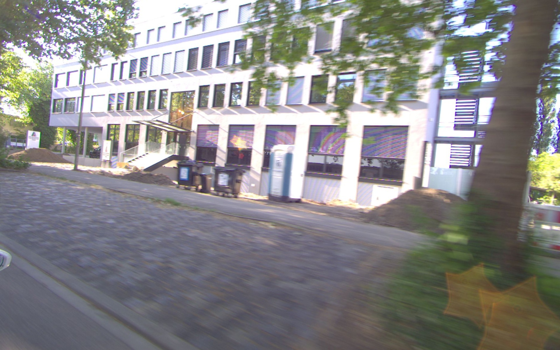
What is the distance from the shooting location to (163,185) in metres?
15.0

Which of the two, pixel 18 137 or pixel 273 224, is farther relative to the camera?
pixel 18 137

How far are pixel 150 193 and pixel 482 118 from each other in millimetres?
10215

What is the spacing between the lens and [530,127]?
119 inches

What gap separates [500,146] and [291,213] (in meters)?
6.70

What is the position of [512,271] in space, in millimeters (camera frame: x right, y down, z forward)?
(2504, 926, 3124)

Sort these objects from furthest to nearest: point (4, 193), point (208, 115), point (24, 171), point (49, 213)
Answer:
point (208, 115) → point (24, 171) → point (4, 193) → point (49, 213)

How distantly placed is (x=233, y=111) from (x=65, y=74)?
2998cm

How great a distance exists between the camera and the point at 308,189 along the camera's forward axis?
1928cm

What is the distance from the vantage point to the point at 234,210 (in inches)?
346

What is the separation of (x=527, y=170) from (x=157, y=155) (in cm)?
2504

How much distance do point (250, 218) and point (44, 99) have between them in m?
68.6

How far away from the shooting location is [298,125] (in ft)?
64.7

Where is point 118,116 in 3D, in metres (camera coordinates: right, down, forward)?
(-17.58, -6.94, 31.14)

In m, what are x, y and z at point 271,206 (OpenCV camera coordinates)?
(-0.36, 0.82, 10.38)

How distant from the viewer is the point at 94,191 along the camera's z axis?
414 inches

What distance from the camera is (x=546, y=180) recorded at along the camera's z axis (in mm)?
29489

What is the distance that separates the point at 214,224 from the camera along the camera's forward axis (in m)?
6.98

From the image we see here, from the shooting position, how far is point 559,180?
28659 millimetres

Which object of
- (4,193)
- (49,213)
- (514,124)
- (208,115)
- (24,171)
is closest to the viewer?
(514,124)

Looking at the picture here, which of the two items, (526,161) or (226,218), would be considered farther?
(226,218)

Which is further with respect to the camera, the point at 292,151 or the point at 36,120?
the point at 36,120

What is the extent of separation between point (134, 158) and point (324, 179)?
16331mm
